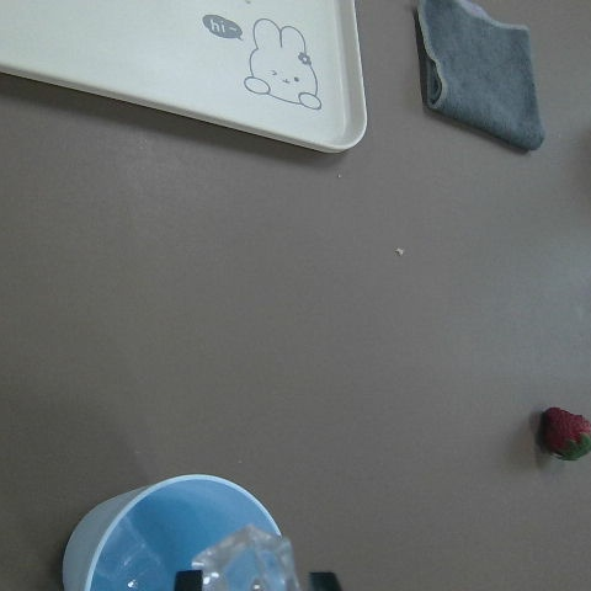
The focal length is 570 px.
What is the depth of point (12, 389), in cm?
26.4
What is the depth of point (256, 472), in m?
0.305
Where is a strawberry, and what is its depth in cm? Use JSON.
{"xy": [569, 434], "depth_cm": 38.6}
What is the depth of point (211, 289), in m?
0.321
